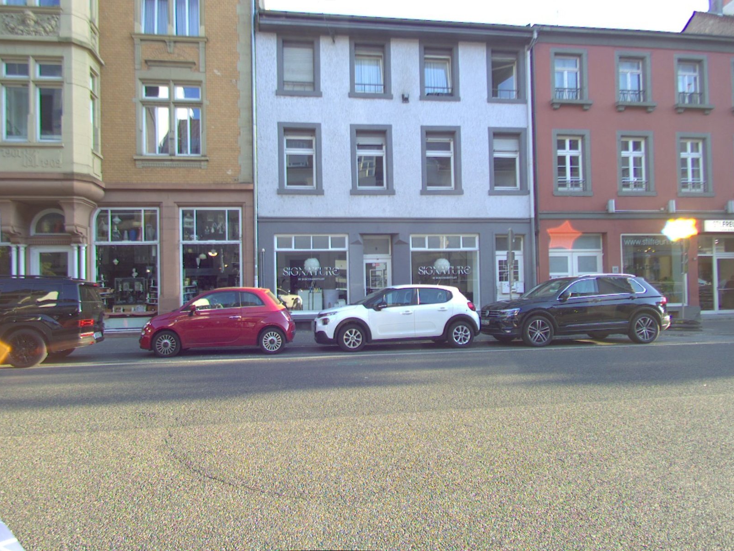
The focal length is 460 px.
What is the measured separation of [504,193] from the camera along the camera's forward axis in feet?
51.7

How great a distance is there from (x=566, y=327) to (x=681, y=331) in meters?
5.63

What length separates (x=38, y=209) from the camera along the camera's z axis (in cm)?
1265

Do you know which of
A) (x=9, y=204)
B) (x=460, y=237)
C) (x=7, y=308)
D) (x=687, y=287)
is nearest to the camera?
(x=7, y=308)

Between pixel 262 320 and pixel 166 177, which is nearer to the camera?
pixel 262 320

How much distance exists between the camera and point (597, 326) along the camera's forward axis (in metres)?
11.0

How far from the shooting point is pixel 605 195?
16.4m

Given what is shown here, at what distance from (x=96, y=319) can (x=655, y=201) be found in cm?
1778

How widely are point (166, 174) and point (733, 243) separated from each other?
20.5 m

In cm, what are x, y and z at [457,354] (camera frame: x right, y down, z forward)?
(183, 157, 959)

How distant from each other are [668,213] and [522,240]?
5394mm

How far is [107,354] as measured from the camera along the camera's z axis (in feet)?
35.3

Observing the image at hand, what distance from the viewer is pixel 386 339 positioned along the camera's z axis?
34.0ft

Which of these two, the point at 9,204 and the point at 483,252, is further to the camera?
the point at 483,252

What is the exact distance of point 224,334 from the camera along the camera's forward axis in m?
9.75

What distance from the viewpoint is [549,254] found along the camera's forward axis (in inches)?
633

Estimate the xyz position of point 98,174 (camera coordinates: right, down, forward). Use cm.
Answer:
(-797, -293, 1305)

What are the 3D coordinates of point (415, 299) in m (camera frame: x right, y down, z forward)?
(1.09, 0.52, 10.56)

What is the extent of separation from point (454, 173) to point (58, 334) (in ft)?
40.0

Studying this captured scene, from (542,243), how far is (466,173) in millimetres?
3437

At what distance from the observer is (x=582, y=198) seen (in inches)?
640

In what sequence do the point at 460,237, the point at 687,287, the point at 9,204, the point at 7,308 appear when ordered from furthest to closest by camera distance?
the point at 687,287 > the point at 460,237 > the point at 9,204 > the point at 7,308
